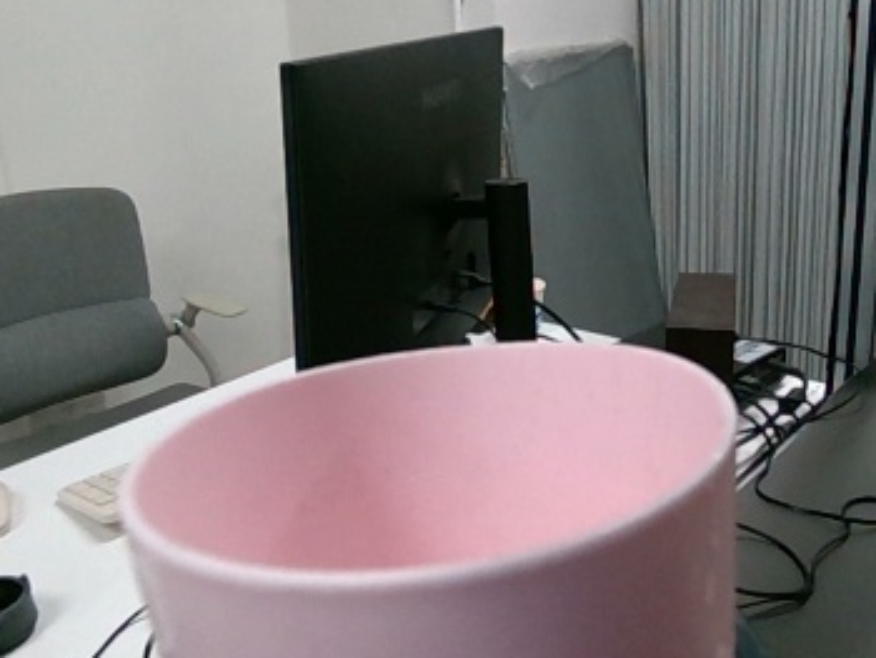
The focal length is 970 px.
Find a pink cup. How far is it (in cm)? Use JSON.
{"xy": [436, 574], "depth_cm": 8.4}
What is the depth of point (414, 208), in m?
0.870
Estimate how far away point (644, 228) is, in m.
2.729
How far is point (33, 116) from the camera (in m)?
2.111
